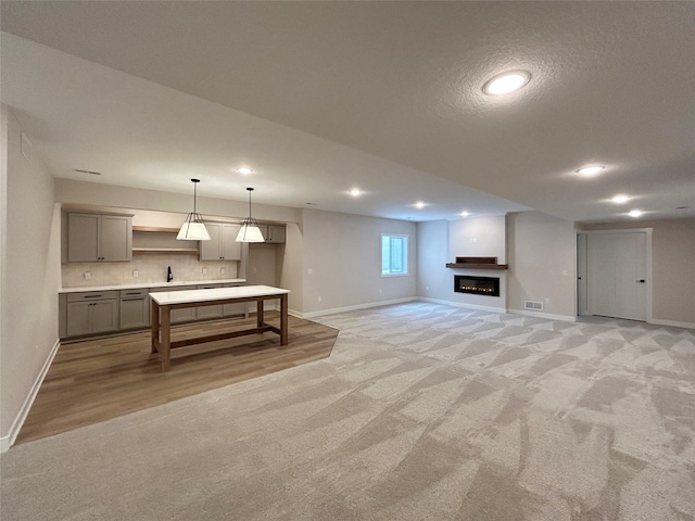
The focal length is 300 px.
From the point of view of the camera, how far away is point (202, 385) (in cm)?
339

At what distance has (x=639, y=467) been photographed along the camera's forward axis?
2088 mm

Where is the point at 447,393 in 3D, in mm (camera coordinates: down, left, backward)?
(1391, -1051, -3174)

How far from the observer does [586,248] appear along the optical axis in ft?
24.6

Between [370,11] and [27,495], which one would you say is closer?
[370,11]

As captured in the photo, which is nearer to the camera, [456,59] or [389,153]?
[456,59]

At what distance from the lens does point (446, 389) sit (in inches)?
129

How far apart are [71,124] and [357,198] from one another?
153 inches

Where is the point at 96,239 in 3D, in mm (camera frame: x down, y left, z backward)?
(-370, 4388, -5297)

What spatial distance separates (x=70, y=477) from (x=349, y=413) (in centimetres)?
200

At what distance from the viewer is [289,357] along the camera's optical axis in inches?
170

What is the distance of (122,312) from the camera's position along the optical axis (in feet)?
17.6

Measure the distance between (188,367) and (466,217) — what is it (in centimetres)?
721

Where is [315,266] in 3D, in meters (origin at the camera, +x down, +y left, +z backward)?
(0.14, 0.75, -7.14)

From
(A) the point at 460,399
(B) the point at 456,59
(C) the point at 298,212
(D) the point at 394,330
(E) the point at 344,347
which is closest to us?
(B) the point at 456,59

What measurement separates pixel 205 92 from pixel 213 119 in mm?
936

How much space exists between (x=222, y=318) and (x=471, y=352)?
5.03m

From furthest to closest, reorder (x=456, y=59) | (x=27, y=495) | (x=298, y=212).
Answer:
(x=298, y=212)
(x=27, y=495)
(x=456, y=59)

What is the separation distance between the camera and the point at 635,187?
11.7 feet

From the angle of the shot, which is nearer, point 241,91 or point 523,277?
point 241,91

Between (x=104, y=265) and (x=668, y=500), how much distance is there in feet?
24.9

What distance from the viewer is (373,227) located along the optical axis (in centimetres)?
830

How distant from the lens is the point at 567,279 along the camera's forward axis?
673cm
